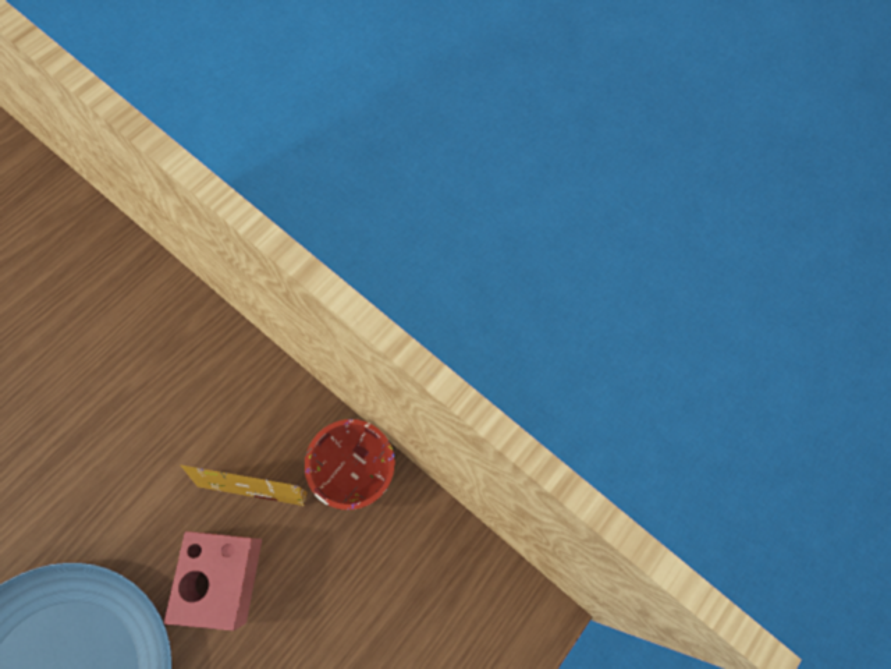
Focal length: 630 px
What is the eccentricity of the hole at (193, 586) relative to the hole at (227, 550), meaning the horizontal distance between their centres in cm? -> ~4.2cm
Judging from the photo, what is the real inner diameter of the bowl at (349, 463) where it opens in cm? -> ~8.0cm
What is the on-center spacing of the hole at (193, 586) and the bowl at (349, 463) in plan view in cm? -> ~17.9cm
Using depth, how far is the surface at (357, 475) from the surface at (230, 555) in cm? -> ~14.6cm
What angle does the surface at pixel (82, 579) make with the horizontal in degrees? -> ~27 deg
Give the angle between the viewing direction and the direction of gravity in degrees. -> ~19 deg
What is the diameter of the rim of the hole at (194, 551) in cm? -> ~1.4cm
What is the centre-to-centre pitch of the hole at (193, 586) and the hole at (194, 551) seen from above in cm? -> ~3.1cm
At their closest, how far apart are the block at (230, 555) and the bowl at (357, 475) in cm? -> ~7.0cm
